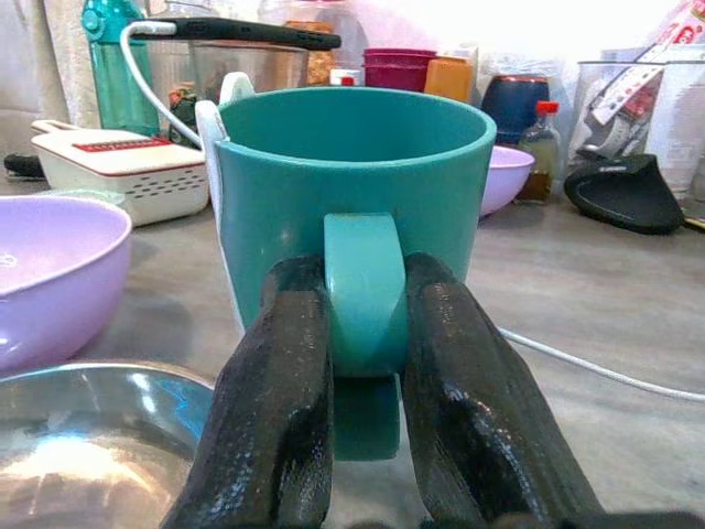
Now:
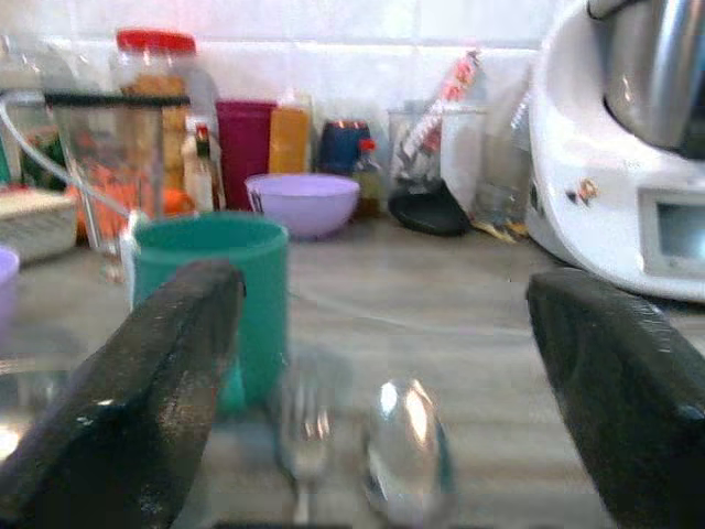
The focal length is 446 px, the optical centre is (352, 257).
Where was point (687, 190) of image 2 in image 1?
out of view
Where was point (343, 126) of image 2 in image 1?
[515, 83]
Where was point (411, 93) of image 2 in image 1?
[613, 41]
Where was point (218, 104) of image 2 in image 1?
[367, 53]
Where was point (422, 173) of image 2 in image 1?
[618, 146]
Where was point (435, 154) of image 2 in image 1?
[642, 121]
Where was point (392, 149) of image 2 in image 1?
[578, 113]
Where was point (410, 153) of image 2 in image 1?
[603, 119]
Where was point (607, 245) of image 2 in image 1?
out of view
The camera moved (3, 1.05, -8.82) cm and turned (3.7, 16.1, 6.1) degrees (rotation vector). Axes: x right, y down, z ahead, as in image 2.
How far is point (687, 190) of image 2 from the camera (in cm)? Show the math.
Same point in image 1: out of view, so can't triangulate
Depth ≈ 40.3 cm
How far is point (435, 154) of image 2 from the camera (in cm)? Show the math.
Same point in image 1: (642, 121)
Lens distortion: small
With the camera's turn undone = (642, 121) rotated by (-3.7, -16.1, -6.1) degrees = (473, 146)
Shift in x = 473 - 435 = 38 px
Pixels from centre = 473 - 352 = 121 px
Depth = (focal length * move right - pixels from centre * move ahead) / shift = (446 * 3 - 121 * (-8.82)) / 38 = (1338 - (-1067.22)) / 38 = 2405.22 / 38 = 63.3 cm
